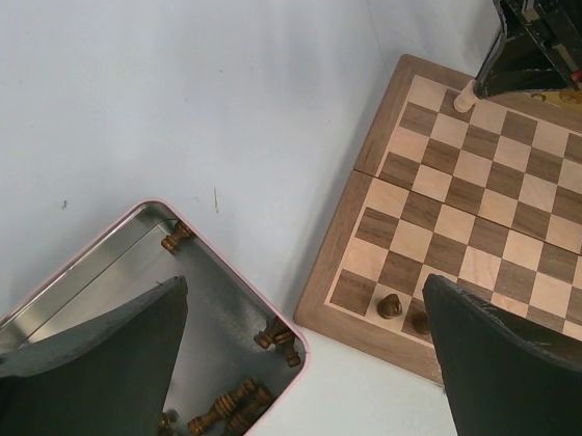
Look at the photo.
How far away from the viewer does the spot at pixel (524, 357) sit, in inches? Somewhere near 3.1 inches.
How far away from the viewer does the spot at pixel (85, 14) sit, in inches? Somewhere near 17.9 inches.
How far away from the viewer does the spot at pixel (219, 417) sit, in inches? Somewhere near 11.8 inches.
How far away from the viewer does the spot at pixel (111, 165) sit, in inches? Somewhere near 15.4 inches.
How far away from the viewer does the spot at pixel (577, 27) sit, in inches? Somewhere near 9.1 inches.
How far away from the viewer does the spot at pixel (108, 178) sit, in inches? Somewhere near 15.3 inches.
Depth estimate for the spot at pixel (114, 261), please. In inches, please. The spot at pixel (114, 261) sits about 14.0 inches away.
